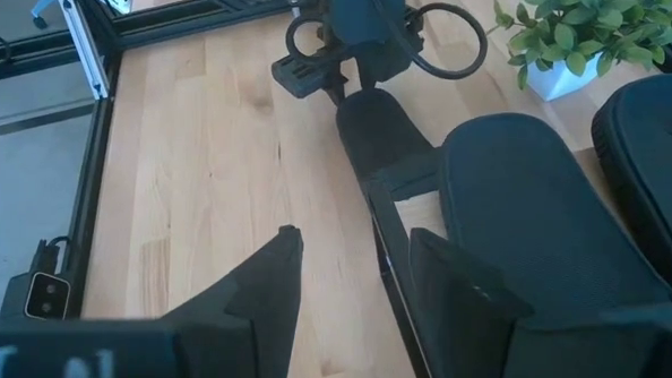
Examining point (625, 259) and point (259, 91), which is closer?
point (625, 259)

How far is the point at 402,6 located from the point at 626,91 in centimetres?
17.2

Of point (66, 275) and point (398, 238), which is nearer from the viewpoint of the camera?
point (398, 238)

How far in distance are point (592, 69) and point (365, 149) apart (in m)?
0.266

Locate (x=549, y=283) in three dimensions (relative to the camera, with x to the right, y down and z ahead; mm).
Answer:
(102, 45, 178)

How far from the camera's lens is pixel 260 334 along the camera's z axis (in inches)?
2.46

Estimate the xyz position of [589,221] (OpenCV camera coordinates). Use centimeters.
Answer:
(13.1, 1.7, 19.3)

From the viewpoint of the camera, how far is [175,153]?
0.472 metres

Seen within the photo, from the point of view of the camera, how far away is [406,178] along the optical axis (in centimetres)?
22.9

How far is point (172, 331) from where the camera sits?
3.4 cm

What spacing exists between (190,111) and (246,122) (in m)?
0.090

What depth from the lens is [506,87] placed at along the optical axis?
0.473 m

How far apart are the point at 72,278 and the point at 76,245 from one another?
0.045m

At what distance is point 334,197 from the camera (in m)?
0.414

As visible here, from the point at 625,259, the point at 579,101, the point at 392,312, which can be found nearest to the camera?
the point at 625,259

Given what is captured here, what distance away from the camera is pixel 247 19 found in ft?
1.984

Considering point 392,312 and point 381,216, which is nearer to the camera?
point 381,216

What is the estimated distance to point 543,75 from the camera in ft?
1.438

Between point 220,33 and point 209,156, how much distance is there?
25.6 cm

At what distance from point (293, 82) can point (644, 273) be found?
31.3cm

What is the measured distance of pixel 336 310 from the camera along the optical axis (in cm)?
34.9

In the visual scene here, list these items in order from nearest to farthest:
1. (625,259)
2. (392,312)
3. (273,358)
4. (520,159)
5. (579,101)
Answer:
(273,358)
(625,259)
(520,159)
(392,312)
(579,101)

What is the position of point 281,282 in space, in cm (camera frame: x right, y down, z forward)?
(-1.1, 1.9, 7.5)
